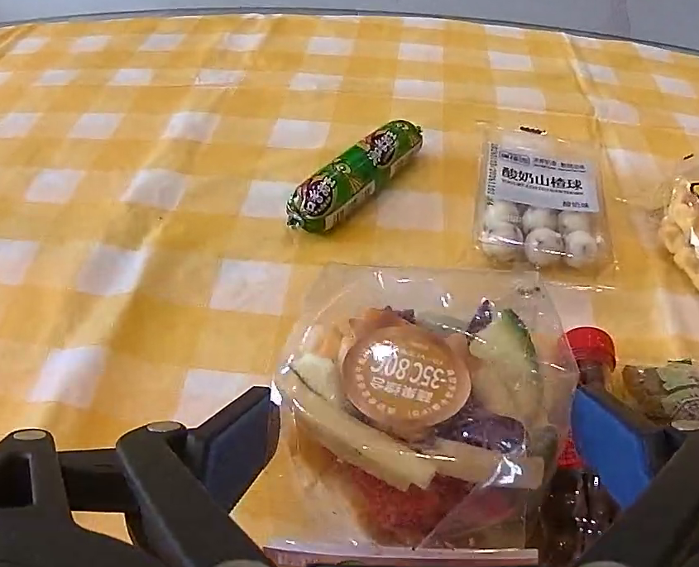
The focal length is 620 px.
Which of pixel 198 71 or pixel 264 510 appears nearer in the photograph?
pixel 264 510

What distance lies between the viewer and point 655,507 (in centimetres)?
7.1

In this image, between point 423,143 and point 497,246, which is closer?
point 497,246

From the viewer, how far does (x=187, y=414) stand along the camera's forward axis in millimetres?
207

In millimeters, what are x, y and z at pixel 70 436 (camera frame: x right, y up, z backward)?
(-99, -54, -198)

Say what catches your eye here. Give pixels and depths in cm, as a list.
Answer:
- green sausage [356, 176]: 26.8 cm
- small sauce bottle [579, 508]: 16.0 cm
- counter [50, 194]: 28.9 cm
- salad bowl [418, 414]: 14.0 cm

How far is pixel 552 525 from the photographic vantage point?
6.34 inches

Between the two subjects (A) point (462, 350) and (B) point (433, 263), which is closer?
(A) point (462, 350)

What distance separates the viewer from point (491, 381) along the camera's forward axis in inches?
5.69

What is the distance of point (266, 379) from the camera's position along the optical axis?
0.22 meters

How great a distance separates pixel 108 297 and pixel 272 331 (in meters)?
0.07

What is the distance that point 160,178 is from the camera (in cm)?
29.6

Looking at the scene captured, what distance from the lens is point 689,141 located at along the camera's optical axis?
330 millimetres

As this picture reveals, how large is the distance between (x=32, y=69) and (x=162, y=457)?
399 millimetres

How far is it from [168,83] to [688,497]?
0.36 meters

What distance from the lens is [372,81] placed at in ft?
1.19

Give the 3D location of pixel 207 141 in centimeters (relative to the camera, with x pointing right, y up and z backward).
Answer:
(-7.7, 7.4, -31.8)

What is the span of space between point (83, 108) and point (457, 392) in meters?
0.31
